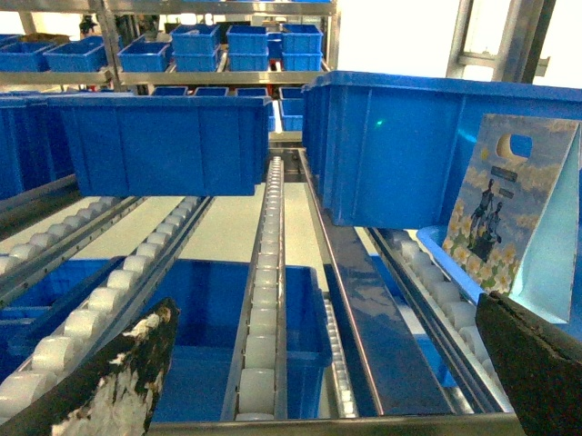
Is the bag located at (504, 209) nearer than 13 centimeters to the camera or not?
No.
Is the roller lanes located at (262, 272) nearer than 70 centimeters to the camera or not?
Yes.
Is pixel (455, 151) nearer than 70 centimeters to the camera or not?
Yes.
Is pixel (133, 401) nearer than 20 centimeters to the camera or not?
Yes.
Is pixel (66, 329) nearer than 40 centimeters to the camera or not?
Yes.
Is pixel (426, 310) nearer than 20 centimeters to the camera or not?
No.
